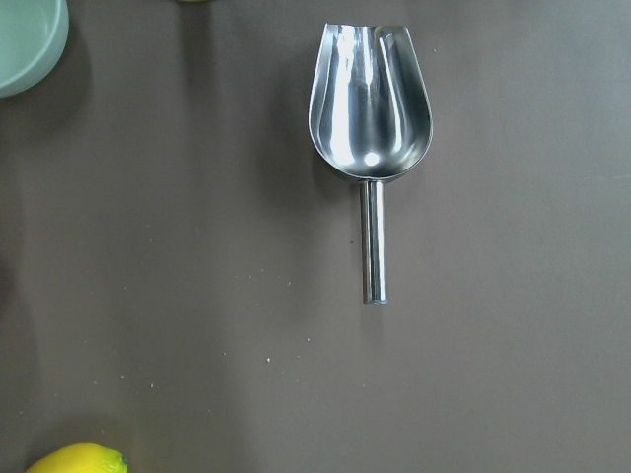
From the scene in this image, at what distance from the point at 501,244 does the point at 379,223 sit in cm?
12.4

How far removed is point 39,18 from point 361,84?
0.268m

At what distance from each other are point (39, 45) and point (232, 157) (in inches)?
7.07

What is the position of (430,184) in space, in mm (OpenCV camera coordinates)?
(98, -43, 391)

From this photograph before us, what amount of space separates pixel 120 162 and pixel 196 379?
0.191m

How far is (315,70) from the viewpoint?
39.1 centimetres

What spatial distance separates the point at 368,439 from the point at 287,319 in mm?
121

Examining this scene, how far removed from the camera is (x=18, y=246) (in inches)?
14.56

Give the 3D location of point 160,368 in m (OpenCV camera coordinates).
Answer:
(-0.128, 0.109, 0.373)

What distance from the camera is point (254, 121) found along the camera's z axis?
1.268 feet

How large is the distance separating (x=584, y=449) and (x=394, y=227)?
9.95 inches

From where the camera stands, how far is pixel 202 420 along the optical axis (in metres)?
0.373

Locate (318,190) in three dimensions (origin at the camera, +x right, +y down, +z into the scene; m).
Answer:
(0.002, -0.038, 0.387)

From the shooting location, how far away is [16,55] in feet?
1.217

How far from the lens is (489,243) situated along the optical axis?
393 mm

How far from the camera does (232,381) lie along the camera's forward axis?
37.6 centimetres

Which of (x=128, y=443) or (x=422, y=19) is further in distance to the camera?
(x=422, y=19)

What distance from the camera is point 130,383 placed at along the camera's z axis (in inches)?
14.60

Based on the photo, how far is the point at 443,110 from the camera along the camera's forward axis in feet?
1.296
